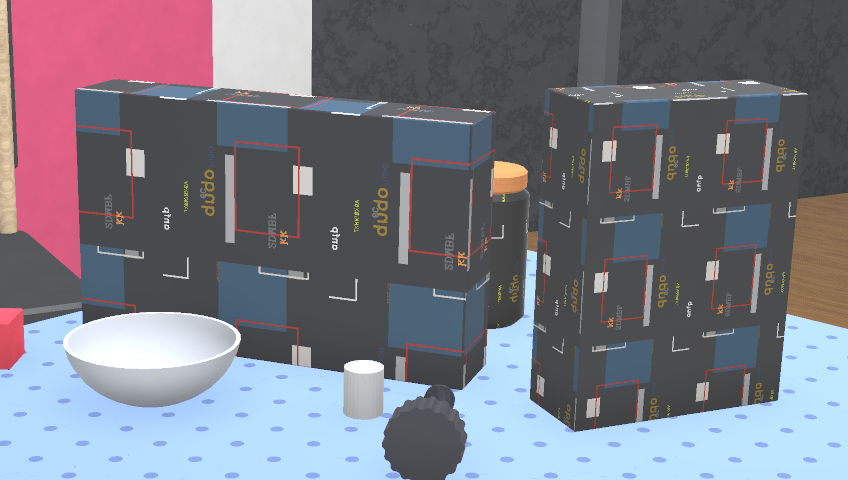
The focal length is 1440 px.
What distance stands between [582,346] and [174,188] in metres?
0.32

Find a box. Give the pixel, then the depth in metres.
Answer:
(664, 248), 0.917 metres

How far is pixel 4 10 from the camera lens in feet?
6.96

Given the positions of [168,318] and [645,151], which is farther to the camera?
[168,318]

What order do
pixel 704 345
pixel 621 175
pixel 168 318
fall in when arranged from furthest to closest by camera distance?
pixel 168 318 → pixel 704 345 → pixel 621 175

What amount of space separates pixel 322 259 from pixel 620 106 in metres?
0.25

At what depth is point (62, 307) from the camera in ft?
6.13

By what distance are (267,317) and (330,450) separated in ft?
0.55

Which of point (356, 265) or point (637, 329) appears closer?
point (637, 329)

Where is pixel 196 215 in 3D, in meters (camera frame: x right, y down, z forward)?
(-0.162, -0.017, 1.027)

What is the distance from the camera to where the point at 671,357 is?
941 millimetres

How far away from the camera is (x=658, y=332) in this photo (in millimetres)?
932

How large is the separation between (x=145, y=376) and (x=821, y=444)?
430 millimetres

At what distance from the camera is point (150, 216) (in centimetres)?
103.9

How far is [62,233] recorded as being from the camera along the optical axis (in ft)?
9.15

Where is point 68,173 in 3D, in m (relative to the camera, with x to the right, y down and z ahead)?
(-0.683, -0.128, 2.772)

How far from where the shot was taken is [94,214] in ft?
3.46

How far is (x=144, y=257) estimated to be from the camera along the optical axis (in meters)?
1.05
